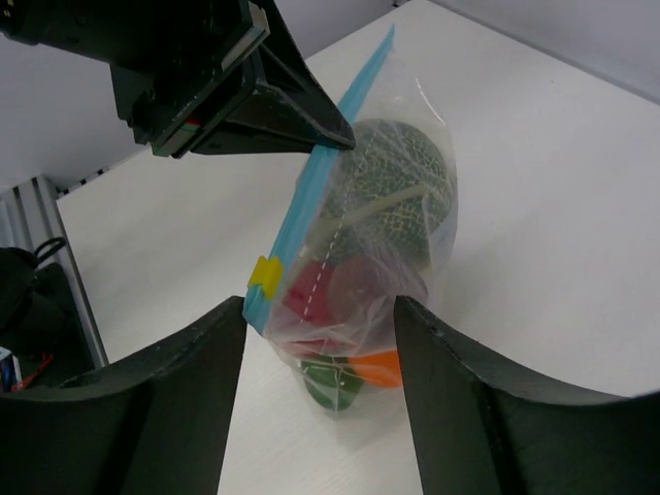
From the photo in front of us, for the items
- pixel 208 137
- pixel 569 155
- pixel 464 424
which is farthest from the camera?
pixel 569 155

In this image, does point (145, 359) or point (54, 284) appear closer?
point (145, 359)

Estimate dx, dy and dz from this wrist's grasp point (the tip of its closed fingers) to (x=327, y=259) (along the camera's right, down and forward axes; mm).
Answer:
(2, -16, 49)

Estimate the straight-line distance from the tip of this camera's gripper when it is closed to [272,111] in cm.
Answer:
7.9

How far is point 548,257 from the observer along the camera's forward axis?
408mm

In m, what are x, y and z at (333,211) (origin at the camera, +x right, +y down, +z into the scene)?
(0.002, -0.019, 0.199)

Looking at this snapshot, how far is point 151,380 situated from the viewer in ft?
0.24

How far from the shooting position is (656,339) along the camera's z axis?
34.7 cm

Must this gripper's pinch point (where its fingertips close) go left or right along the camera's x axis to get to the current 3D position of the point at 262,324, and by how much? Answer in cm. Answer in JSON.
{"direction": "left", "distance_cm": 2.0}

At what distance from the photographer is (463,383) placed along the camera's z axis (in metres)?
0.08

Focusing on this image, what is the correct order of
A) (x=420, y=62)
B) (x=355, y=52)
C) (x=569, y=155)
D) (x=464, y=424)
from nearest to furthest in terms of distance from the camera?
(x=464, y=424)
(x=569, y=155)
(x=420, y=62)
(x=355, y=52)

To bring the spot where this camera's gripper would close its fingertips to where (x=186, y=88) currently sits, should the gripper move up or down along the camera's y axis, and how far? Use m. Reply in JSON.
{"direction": "up", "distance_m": 0.079}

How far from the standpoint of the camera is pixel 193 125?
6.23 inches

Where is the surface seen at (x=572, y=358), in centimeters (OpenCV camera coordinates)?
(21.4, 9.4, 35.1)

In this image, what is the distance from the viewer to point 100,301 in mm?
484

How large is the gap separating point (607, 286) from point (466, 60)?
1.315ft

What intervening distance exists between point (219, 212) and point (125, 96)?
36.3 centimetres

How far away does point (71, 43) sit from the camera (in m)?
0.13

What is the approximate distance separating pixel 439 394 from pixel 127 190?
602 millimetres

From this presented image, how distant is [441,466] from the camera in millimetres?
90

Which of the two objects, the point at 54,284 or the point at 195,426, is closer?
the point at 195,426

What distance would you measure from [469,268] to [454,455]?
358 millimetres

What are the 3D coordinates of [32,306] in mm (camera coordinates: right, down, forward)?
(-310, 58, 416)

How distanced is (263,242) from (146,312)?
0.15 metres

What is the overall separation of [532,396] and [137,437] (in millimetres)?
63

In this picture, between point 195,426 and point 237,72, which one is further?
point 237,72

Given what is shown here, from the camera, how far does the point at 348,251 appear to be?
0.20 m
